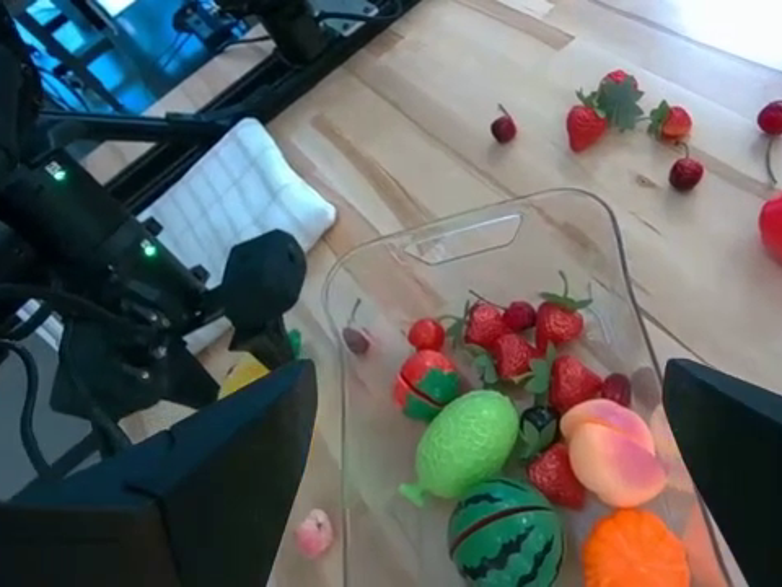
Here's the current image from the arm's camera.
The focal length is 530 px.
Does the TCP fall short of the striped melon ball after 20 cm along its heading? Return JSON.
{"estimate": false}
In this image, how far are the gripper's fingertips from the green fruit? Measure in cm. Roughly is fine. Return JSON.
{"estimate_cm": 20}
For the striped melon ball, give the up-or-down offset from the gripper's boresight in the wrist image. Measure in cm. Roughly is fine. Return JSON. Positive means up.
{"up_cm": -15}
